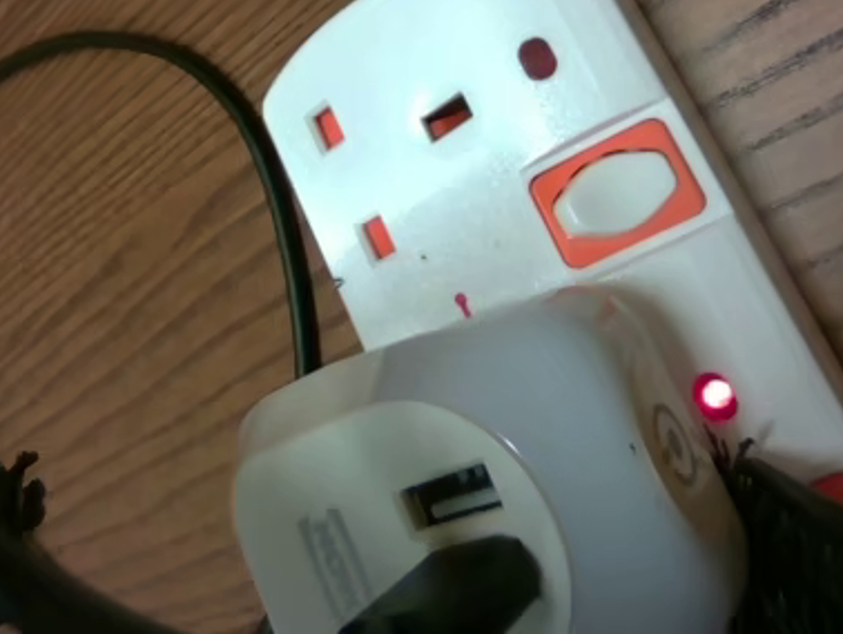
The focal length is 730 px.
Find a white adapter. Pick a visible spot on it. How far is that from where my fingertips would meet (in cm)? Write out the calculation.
Where the fingertips would meet: pixel (371, 495), depth ≈ 9.5 cm
White adapter: pixel (505, 425), depth ≈ 8.1 cm
Ahead = object depth - fingertip depth = 8.1 - 9.5 = -1.4 cm
Right of the fingertips ≈ 1.5 cm
Down from the fingertips ≈ -1.3 cm
Straight-line distance = √(ahead² + right² + down²) = √((-1.4)² + 1.5² + (-1.3)²) = 2.4 cm
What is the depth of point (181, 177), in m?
0.193
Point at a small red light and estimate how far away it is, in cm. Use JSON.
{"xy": [714, 391], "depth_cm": 10.0}
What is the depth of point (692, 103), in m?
0.116
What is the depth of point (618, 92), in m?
0.106
